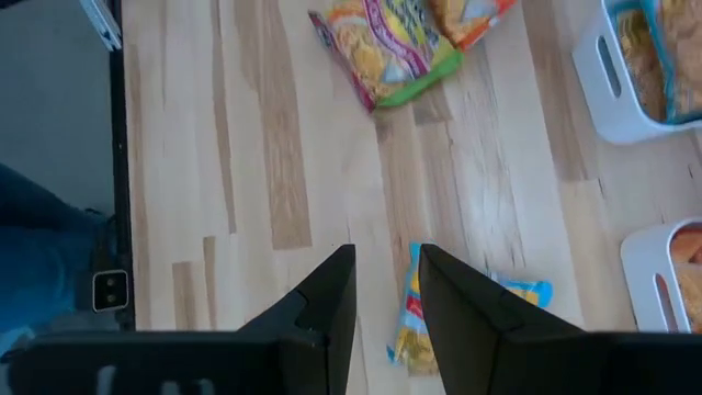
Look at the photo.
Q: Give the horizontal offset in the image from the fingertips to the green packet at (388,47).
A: Right 1.0 in
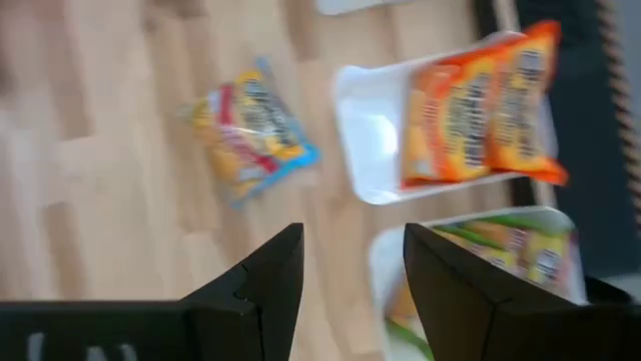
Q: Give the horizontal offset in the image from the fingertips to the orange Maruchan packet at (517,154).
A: Right 6.7 in
